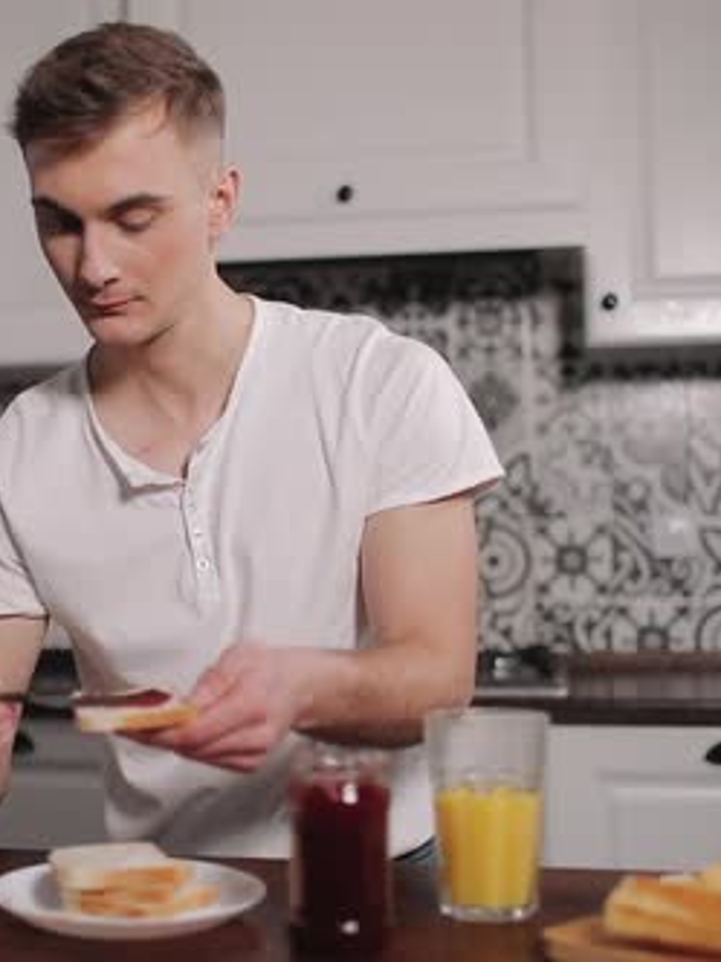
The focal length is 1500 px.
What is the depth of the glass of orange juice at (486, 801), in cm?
100.6
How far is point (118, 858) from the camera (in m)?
0.993
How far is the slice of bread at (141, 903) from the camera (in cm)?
97.1
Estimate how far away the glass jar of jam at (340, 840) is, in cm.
94.8
